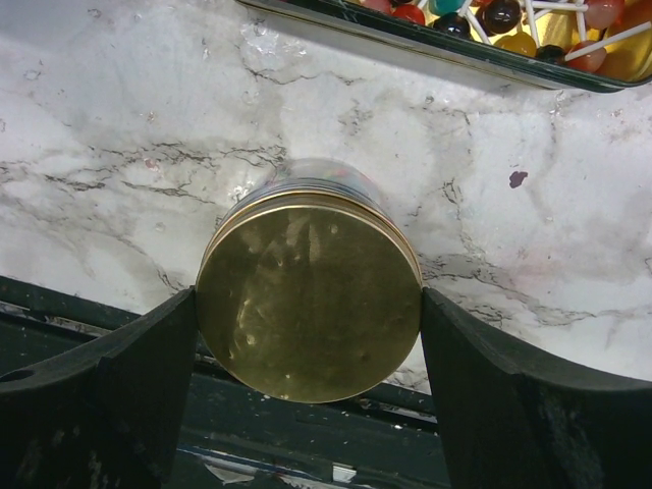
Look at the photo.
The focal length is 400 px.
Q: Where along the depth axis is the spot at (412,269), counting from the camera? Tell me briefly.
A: Depth: 135 mm.
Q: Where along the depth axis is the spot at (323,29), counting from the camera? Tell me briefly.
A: Depth: 178 mm.
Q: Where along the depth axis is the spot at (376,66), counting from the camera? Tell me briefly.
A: Depth: 184 mm.
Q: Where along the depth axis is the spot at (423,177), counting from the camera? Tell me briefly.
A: Depth: 201 mm.
